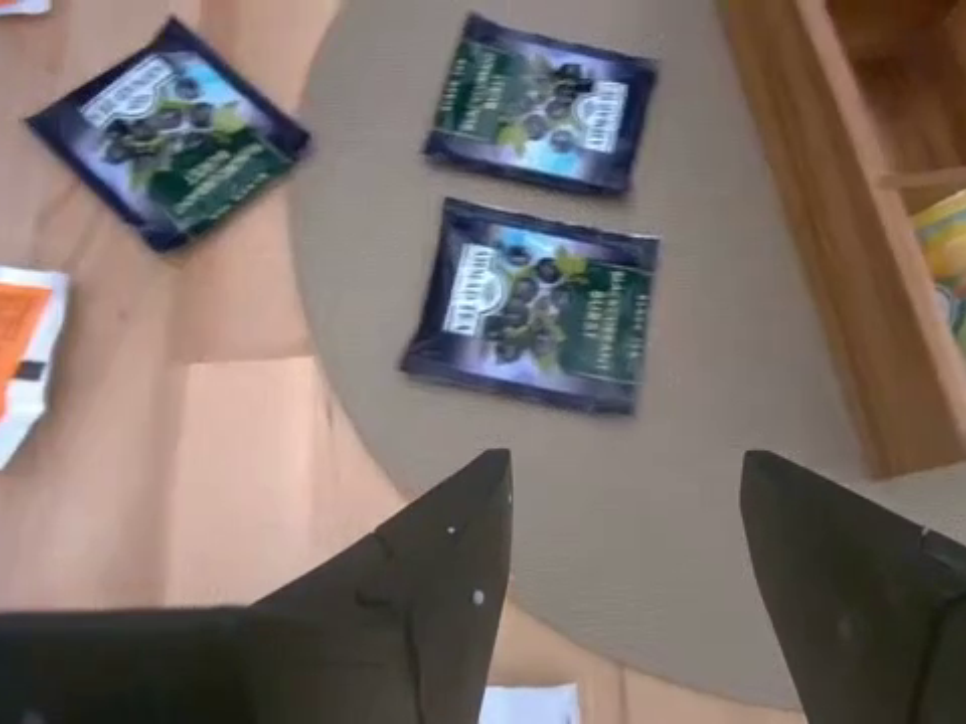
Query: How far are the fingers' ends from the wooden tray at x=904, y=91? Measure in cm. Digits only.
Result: 22.0
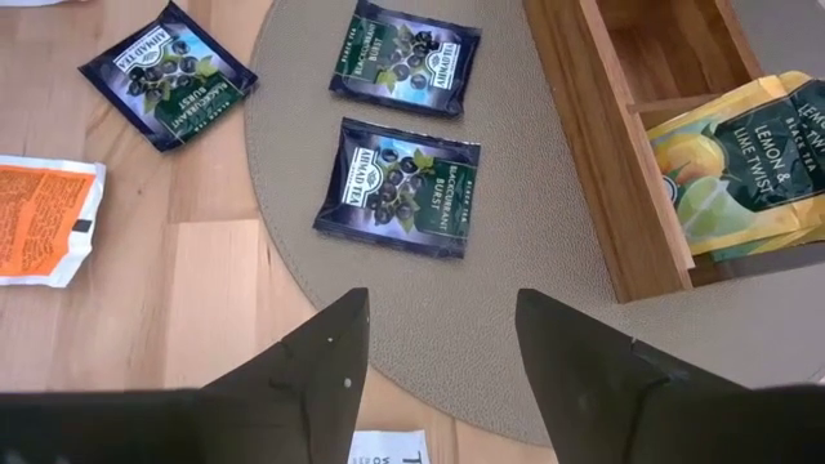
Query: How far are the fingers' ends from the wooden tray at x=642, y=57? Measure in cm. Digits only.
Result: 22.4
